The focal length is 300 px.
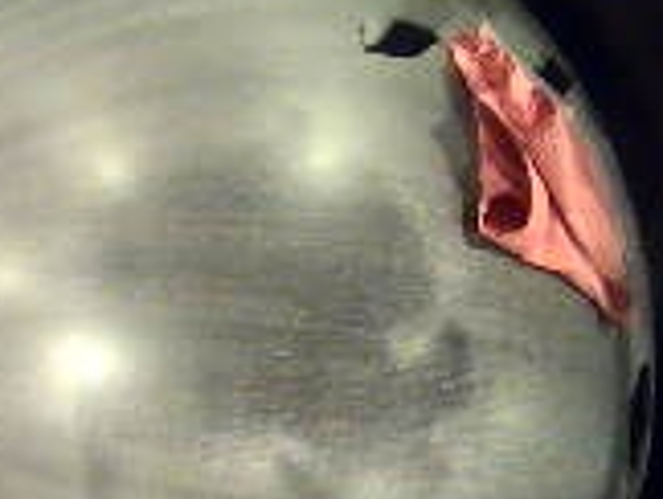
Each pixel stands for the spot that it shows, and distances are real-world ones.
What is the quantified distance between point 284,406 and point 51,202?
22.7 cm

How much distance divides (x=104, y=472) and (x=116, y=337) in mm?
98

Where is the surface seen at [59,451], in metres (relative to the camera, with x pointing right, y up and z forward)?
(-0.168, -0.137, 0.119)

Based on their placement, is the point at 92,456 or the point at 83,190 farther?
the point at 83,190

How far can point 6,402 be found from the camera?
116 mm

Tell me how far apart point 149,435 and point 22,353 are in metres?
0.12

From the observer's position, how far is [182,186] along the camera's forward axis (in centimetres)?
19.7

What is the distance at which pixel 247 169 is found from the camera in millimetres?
209

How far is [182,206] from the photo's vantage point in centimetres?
19.3

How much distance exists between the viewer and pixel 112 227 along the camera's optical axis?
7.05 inches

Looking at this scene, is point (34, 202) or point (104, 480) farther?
point (34, 202)

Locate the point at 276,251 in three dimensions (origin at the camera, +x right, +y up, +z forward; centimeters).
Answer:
(-3.2, -0.1, 19.5)

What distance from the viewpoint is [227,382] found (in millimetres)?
165

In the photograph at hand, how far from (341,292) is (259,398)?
7.8 cm

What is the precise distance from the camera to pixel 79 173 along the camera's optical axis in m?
0.19

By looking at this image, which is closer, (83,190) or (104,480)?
(104,480)

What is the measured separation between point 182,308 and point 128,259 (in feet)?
0.17

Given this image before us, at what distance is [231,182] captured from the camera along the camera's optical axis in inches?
8.05

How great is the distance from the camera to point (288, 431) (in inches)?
6.54

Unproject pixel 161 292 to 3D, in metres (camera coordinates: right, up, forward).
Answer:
(-0.100, -0.023, 0.172)
